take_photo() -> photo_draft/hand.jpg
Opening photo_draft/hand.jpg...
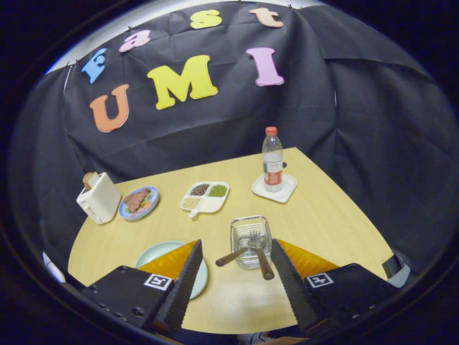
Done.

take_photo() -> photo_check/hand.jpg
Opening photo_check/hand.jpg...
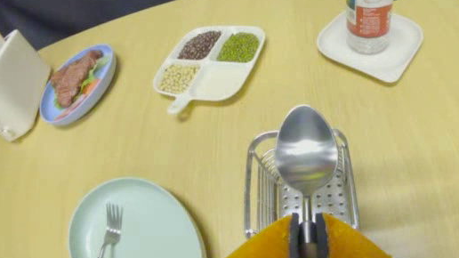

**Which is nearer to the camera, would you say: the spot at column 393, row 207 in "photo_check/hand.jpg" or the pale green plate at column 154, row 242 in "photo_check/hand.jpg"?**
spot at column 393, row 207 in "photo_check/hand.jpg"

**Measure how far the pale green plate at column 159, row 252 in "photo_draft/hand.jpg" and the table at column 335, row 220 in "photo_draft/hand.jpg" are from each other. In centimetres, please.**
47.6

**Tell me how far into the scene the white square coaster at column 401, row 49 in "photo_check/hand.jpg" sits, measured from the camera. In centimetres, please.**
32.2

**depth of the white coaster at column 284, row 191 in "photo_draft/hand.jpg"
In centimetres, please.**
47.0

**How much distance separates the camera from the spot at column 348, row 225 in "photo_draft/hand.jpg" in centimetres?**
28.5

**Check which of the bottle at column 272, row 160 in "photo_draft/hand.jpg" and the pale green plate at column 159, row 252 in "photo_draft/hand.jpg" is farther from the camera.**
bottle

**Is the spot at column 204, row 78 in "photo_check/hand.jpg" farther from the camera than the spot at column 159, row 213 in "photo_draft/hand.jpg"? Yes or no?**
No

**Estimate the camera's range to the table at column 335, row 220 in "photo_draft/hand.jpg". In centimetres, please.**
31.8

